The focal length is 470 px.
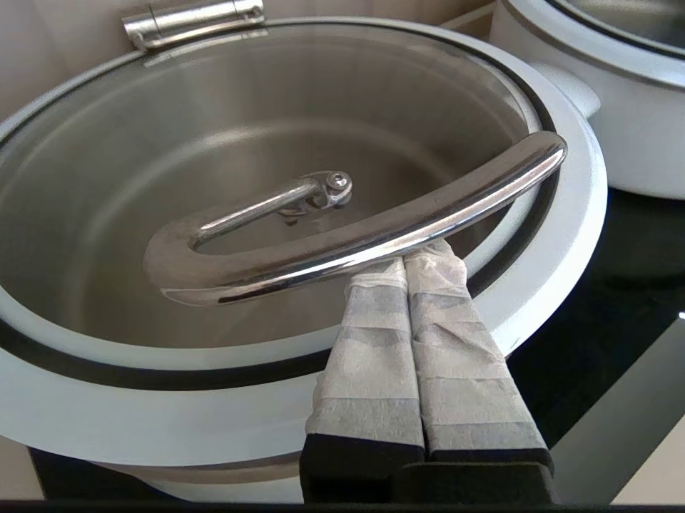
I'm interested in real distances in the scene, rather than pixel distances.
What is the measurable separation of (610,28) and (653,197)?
0.176 metres

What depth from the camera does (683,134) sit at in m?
0.340

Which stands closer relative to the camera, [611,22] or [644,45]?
[644,45]

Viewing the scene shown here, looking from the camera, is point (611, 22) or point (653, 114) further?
point (611, 22)

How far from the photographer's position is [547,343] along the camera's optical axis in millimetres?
341

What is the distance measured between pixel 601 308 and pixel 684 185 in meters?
0.136

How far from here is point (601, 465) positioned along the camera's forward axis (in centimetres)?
28.9

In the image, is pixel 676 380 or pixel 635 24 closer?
pixel 676 380

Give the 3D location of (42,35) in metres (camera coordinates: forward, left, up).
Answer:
(0.368, 0.229, 0.169)

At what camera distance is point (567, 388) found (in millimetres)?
321

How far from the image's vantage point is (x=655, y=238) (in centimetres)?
40.5

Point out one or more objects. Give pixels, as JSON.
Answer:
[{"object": "curved steel handle", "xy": [362, 239]}]

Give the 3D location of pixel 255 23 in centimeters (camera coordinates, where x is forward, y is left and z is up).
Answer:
(38.3, 7.0, 18.9)

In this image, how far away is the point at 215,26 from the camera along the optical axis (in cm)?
37.5

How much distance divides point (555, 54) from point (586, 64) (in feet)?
0.092

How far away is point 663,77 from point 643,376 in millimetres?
210

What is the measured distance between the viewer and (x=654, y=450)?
29.7 centimetres

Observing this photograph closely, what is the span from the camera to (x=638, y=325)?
35.2 centimetres
